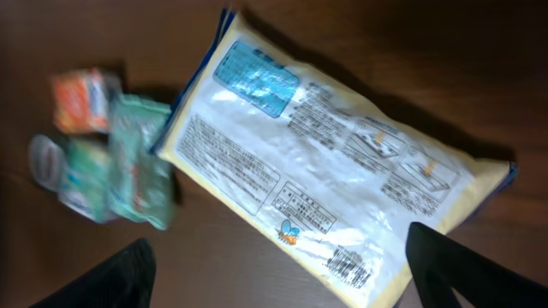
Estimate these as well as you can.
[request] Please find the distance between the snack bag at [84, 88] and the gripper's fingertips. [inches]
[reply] 10.5
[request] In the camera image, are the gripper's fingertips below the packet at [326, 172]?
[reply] yes
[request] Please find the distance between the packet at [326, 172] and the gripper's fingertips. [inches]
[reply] 3.6
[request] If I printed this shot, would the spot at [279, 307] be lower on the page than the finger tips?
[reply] yes
